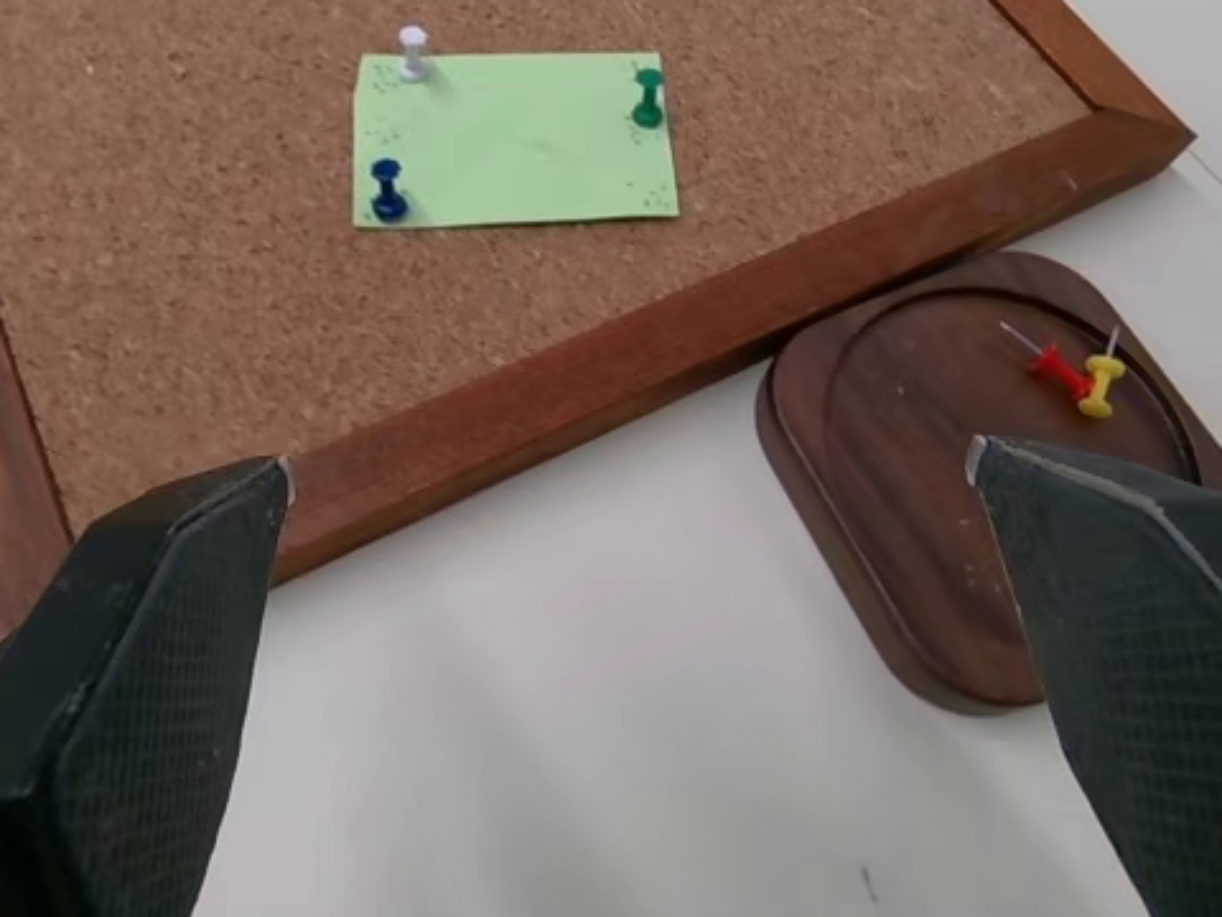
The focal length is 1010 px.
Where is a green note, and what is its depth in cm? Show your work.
Position in the image: (512, 136)
Edges: (355, 143), (668, 136)
Size in the image = √((668 - 355)² + (143 - 136)²) = 313 px
Real size ≈ 7.4 cm
Depth = focal length · real size / size in the image = 1010 · 7.4 / 313 = 23.9 cm
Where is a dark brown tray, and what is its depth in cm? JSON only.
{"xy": [935, 528], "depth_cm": 20.1}
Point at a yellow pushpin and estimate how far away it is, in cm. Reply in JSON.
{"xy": [1095, 388], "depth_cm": 21.5}
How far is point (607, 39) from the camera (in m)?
0.25
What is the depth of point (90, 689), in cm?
6.3
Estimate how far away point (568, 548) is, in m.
0.20
